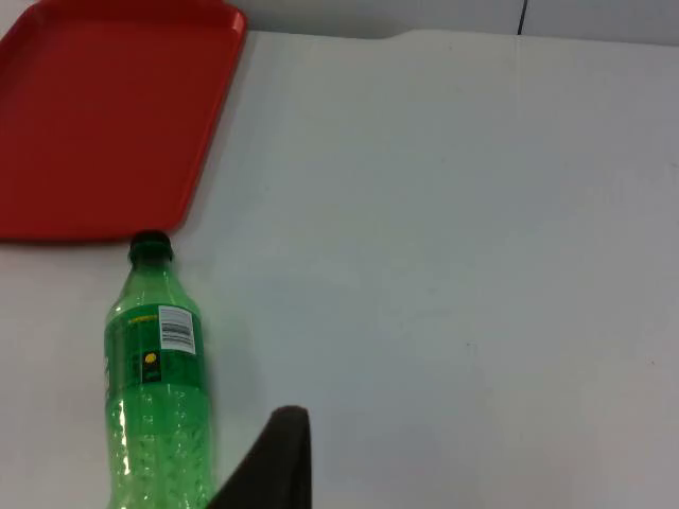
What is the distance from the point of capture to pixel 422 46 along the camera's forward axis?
69.2 cm

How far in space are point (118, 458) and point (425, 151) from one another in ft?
1.214

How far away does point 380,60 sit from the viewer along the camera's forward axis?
67.6cm

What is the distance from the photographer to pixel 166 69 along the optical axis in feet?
2.181

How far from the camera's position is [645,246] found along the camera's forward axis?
1.674ft

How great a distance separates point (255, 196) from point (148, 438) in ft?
0.822

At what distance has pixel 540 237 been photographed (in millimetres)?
518

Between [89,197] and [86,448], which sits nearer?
[86,448]

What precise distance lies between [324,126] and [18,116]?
0.951 ft

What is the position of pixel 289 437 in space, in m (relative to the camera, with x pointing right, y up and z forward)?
(-0.008, -0.025, 0.100)

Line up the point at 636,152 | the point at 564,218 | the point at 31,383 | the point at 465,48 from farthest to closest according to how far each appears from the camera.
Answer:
1. the point at 465,48
2. the point at 636,152
3. the point at 564,218
4. the point at 31,383

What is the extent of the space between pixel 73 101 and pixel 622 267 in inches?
20.38

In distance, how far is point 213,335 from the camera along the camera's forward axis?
462 millimetres

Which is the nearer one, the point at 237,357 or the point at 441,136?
the point at 237,357

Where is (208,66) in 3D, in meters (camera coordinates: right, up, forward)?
(-0.133, 0.213, 0.668)

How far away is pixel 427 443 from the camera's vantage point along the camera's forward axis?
40.9cm

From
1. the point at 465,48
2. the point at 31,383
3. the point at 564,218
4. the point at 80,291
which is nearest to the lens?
the point at 31,383

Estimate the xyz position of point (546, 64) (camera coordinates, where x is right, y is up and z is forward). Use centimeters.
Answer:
(21.3, 21.4, 66.8)

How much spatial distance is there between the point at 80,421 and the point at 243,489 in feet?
1.239

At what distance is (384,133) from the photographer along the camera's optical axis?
23.73 inches

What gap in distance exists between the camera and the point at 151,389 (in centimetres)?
37.2

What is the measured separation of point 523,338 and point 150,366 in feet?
0.830

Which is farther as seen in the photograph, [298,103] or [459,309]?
[298,103]
